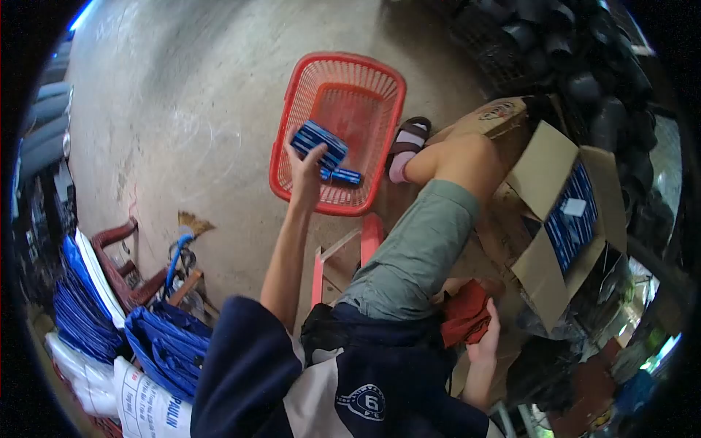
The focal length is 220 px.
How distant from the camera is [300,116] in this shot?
2.108ft

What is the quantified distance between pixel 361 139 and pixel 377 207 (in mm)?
269

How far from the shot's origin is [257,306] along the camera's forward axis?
289mm

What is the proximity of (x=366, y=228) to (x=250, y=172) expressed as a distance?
20.65 inches

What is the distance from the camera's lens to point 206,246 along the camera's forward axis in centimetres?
96.3

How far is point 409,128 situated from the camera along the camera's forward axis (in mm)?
743

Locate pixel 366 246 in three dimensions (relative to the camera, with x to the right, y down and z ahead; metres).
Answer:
(0.034, 0.070, 0.689)

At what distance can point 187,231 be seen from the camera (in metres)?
0.91

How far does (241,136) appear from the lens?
77.7cm

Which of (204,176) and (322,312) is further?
(204,176)

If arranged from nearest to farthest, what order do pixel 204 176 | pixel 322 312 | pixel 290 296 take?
pixel 290 296 → pixel 322 312 → pixel 204 176

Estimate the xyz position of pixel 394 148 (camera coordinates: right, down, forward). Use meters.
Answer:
(0.144, -0.270, 0.767)

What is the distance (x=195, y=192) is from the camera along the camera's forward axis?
866 millimetres

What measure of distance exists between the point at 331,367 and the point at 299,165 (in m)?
0.33

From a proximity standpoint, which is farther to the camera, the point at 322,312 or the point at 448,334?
the point at 322,312

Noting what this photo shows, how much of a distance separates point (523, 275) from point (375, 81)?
93.9cm

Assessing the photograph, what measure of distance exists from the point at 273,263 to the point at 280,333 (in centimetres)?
13.3

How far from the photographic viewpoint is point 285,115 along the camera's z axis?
54.4 cm

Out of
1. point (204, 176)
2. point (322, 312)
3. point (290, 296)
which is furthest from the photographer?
point (204, 176)

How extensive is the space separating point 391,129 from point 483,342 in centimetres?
55.3

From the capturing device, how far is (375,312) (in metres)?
0.36

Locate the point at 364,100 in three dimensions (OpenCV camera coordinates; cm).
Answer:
(3.5, -44.5, 72.4)
